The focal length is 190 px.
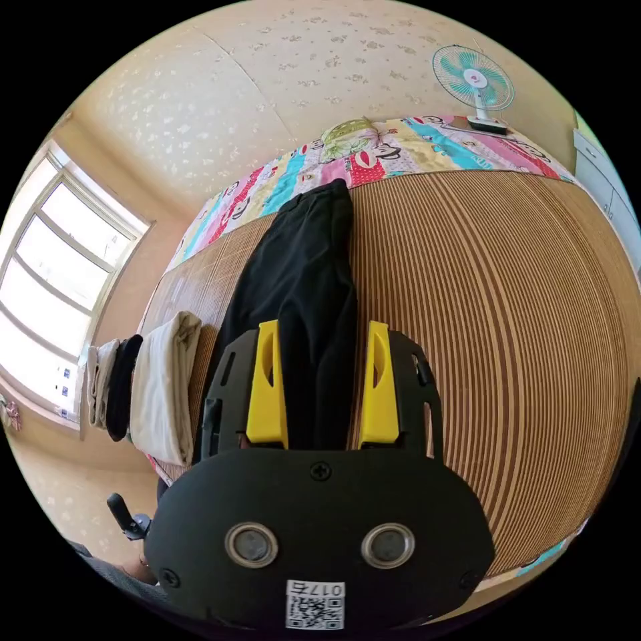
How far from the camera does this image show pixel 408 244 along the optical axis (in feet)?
0.889

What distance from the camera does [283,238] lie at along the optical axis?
0.371 m

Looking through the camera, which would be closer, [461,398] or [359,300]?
[461,398]

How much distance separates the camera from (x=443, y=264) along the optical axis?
23.5 cm

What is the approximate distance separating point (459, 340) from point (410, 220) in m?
0.230

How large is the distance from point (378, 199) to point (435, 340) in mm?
321

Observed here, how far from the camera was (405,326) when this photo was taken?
0.757ft

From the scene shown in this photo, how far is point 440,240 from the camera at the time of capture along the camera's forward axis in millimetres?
248

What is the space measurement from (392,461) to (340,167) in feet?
2.299

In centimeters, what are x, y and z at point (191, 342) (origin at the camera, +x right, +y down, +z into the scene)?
(-30.0, 3.4, 37.4)

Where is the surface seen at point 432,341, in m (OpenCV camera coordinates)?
(0.141, 0.017, 0.210)

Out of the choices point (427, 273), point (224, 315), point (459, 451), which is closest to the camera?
point (459, 451)

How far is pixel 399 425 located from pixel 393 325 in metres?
0.194

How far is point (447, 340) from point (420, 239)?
0.176 meters

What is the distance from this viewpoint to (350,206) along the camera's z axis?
338 mm

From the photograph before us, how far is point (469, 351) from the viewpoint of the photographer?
18.4 centimetres

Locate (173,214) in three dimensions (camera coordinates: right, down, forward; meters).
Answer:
(-1.283, -0.996, 1.145)

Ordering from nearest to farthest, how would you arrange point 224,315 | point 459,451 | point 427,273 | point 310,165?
point 459,451 < point 427,273 < point 224,315 < point 310,165

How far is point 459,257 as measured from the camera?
0.225m

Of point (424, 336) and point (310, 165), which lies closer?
point (424, 336)

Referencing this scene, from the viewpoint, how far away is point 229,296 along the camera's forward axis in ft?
1.403

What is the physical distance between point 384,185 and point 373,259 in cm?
23.6

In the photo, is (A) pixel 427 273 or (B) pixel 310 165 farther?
(B) pixel 310 165
